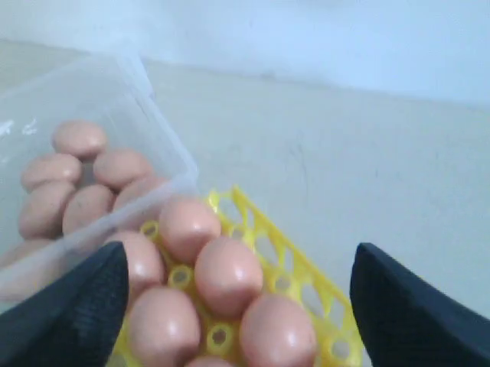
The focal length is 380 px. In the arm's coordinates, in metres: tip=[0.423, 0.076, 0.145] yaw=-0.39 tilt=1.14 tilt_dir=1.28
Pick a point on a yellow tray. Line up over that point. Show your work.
Yellow tray: pixel (292, 275)
Spot straight below the gripper: below the picture
Gap right in the picture ≈ 0.009 m
Gap up in the picture ≈ 0.067 m
Picture right, in the arm's axes = (cos(yaw), sin(yaw)) = (cos(-0.39), sin(-0.39)) = (0.925, -0.380)
Picture up, in the arm's axes = (-sin(yaw), cos(yaw)) = (0.380, 0.925)
Move = gap right * picture right + gap up * picture up = 0.009 * (0.925, -0.380) + 0.067 * (0.380, 0.925) = (0.034, 0.059) m
Goal = tip + move = (0.423, 0.076) + (0.034, 0.059) = (0.457, 0.135) m
Length of the move = sqrt(0.034^2 + 0.059^2) = 0.068 m
Lined up before moving (within 0.02 m)? 0.068 >= 0.02, so no
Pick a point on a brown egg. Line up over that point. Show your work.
Brown egg: pixel (278, 338)
Spot straight below the gripper: below the picture
Gap right in the picture ≈ 0.000 m
Gap up in the picture ≈ 0.013 m
Picture right, in the arm's axes = (cos(yaw), sin(yaw)) = (cos(-0.39), sin(-0.39)) = (0.925, -0.380)
Picture up, in the arm's axes = (-sin(yaw), cos(yaw)) = (0.380, 0.925)
Move = gap right * picture right + gap up * picture up = 0.000 * (0.925, -0.380) + 0.013 * (0.380, 0.925) = (0.005, 0.012) m
Goal = tip + move = (0.423, 0.076) + (0.005, 0.012) = (0.428, 0.088) m
Length of the move = sqrt(0.005^2 + 0.012^2) = 0.013 m
Lined up before moving (within 0.02 m)? 0.013 < 0.02, so yes
